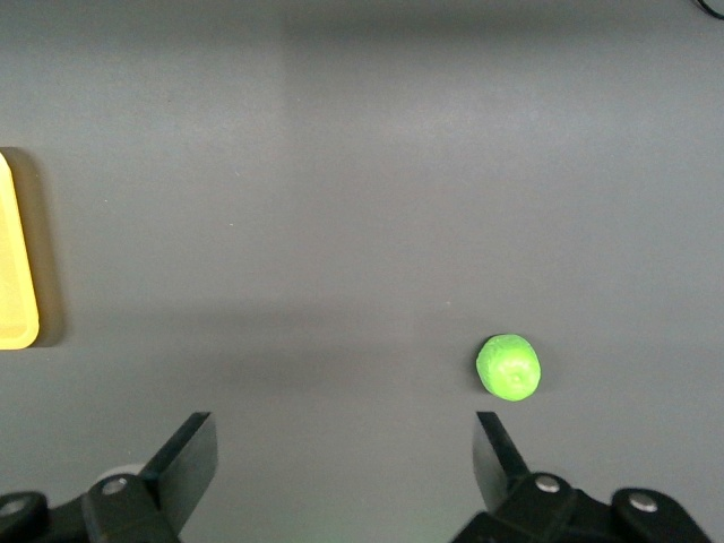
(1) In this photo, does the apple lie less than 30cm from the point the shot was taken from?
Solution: no
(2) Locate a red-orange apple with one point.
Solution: no red-orange apple in this image
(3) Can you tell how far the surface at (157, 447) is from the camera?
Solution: 62.1cm
